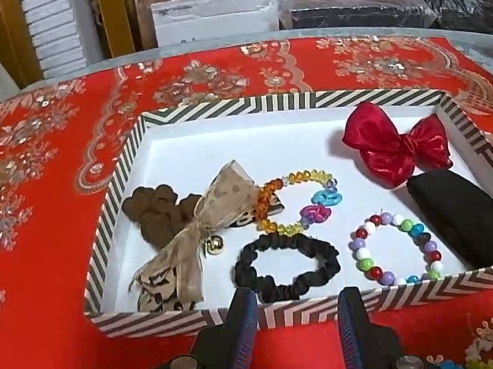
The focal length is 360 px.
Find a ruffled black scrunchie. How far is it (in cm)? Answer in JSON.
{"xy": [264, 286], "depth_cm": 22.2}
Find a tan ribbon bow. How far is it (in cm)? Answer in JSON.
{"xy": [229, 195], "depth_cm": 25.6}
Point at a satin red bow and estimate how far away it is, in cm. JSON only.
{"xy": [389, 154], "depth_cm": 31.0}
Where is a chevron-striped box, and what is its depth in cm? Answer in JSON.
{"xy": [178, 146], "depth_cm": 34.5}
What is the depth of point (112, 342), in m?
0.20
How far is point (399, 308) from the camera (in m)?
0.22
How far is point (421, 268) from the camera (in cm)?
24.4
